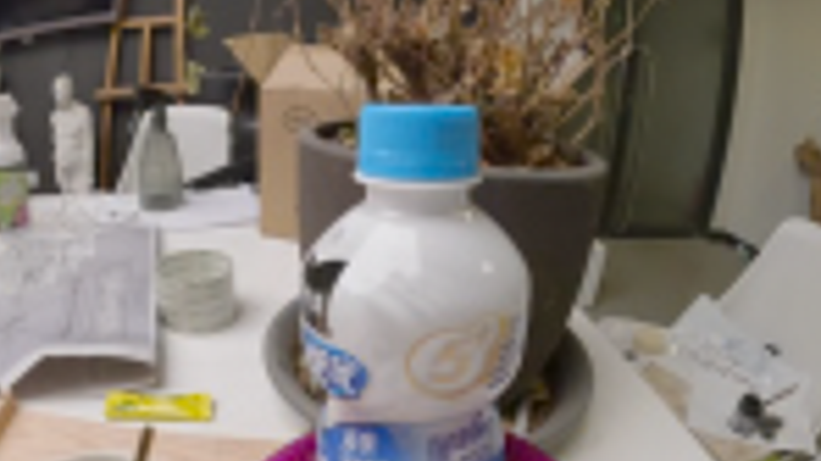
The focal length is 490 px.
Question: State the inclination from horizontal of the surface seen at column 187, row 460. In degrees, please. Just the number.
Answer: 0

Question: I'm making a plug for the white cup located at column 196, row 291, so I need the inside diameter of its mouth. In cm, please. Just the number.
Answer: 6.8

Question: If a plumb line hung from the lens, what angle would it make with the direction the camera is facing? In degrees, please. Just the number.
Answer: 70

